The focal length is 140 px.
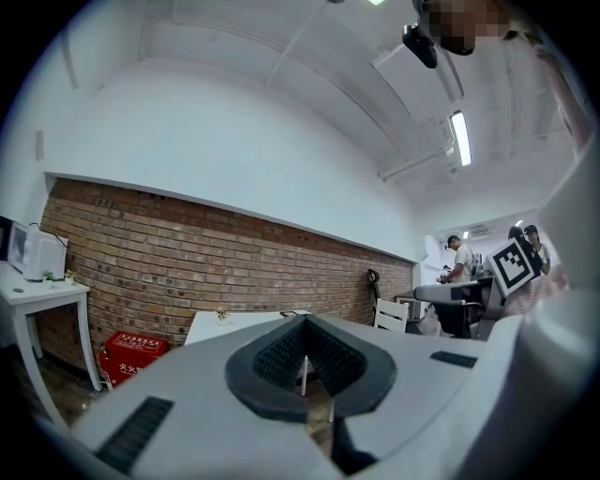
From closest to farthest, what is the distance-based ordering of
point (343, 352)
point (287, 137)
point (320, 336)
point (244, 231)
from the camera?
point (343, 352)
point (320, 336)
point (244, 231)
point (287, 137)

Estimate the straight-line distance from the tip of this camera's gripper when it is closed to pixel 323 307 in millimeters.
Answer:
1276

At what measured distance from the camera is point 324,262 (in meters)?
1.328

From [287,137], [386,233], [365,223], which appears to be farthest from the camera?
[386,233]

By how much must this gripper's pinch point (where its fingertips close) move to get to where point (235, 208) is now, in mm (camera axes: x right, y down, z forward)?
(-427, -266, 738)

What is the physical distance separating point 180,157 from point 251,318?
3.644ft

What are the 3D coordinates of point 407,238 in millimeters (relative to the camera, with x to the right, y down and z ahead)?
(2132, -60, 2456)

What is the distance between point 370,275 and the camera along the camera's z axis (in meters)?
1.596

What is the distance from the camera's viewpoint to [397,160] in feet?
7.059

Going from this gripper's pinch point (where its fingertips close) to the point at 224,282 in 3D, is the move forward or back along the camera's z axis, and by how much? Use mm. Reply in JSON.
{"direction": "forward", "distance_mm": 730}

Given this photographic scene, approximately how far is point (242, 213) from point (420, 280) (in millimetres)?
3773

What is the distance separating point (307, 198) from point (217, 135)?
0.860 metres

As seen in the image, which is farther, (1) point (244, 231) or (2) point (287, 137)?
(2) point (287, 137)

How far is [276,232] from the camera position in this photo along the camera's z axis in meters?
1.105

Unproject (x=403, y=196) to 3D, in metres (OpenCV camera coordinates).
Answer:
(2.414, -1.068, 2.830)

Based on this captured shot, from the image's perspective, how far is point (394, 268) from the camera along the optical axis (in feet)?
7.224

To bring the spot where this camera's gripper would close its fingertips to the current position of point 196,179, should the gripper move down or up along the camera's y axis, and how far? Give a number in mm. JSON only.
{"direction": "up", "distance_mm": 432}

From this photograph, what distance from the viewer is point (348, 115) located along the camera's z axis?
1.525m

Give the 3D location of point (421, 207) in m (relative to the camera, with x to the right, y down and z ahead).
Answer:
(3.191, -0.904, 3.042)

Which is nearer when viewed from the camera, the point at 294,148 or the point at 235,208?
the point at 235,208

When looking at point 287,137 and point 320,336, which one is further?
point 287,137

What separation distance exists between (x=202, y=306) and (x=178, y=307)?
15.4cm

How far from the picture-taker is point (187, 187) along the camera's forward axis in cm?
67.4

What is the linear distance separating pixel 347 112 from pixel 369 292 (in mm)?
2435

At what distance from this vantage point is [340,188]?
1.450m

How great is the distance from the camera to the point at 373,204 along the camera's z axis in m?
1.820

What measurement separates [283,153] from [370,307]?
2007 millimetres
